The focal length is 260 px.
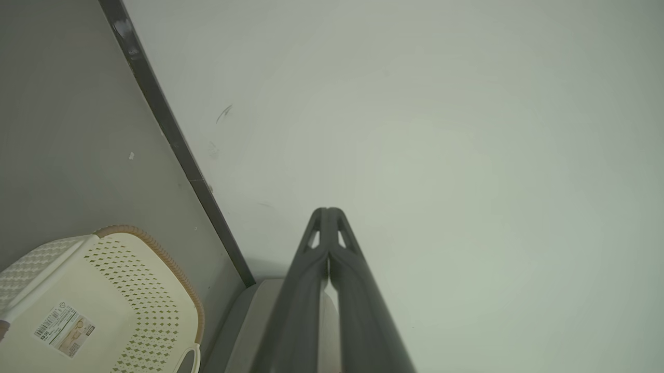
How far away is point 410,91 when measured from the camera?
0.484 metres

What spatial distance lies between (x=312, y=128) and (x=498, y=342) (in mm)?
995

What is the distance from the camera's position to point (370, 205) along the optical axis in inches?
24.95

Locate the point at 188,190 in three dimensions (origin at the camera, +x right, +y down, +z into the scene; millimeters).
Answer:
(-371, 30, 651)

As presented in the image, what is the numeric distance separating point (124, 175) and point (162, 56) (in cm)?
25.0

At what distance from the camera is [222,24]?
45.8cm

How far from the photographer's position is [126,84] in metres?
0.502

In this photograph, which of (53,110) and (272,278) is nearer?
(53,110)

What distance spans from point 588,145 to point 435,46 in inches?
15.04

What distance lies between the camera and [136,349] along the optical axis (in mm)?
429

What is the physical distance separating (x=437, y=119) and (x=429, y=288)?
0.529 m

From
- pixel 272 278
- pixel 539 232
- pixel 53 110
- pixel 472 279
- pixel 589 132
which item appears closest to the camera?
pixel 53 110

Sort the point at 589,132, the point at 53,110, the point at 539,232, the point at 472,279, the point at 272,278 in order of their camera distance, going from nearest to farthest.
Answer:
the point at 53,110 → the point at 589,132 → the point at 539,232 → the point at 472,279 → the point at 272,278

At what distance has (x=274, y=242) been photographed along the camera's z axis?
747 millimetres

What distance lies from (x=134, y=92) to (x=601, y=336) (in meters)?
1.558

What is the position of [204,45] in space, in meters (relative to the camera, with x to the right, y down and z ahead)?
(-0.247, -0.261, 0.481)

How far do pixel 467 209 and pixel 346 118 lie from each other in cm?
36.5

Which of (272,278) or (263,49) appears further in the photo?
(272,278)

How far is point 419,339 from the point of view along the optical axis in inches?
36.15

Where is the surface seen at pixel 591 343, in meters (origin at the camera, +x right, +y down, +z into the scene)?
(0.919, 0.582, 0.827)

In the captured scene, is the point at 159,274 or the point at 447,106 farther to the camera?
the point at 447,106

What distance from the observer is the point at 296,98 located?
1.693 ft

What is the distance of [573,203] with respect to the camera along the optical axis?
1.847 feet
